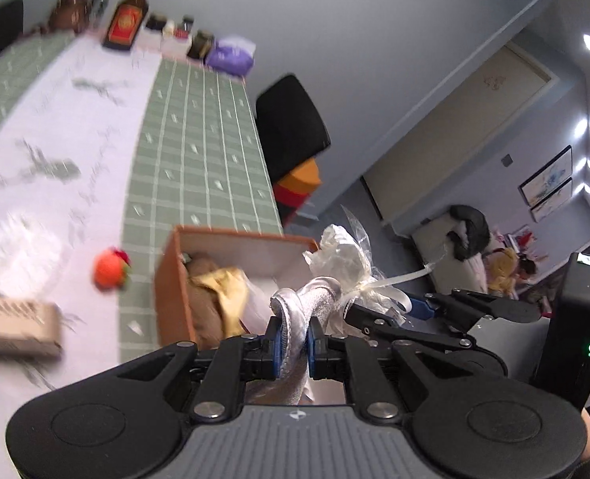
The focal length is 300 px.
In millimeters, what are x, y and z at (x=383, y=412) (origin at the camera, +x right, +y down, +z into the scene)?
(20, 38, 56)

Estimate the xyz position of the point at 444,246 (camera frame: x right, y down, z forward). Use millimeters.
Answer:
(1245, 47, 2239)

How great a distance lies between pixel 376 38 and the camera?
937mm

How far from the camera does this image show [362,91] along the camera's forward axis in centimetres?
116.4

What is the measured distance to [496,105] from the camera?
1.803 metres

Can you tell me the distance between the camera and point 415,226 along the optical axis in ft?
8.327

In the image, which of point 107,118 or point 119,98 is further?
point 119,98

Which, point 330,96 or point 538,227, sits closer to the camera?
point 330,96

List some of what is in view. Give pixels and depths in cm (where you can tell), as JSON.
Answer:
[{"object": "tan perforated block", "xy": [19, 331]}, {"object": "white fluffy cloth", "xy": [316, 298], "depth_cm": 15.2}, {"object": "orange box", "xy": [173, 282], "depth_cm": 29.4}, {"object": "orange strawberry plush", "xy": [110, 272], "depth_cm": 30.4}]

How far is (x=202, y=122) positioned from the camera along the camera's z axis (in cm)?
63.8

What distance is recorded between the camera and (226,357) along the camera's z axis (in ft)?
0.284

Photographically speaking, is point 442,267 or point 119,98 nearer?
point 119,98

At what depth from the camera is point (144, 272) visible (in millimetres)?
367

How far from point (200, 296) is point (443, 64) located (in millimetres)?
1410

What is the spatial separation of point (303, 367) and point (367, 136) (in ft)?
4.749

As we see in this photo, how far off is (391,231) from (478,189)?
907mm

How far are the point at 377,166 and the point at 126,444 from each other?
115.92 inches

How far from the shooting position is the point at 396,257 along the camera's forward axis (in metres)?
2.458
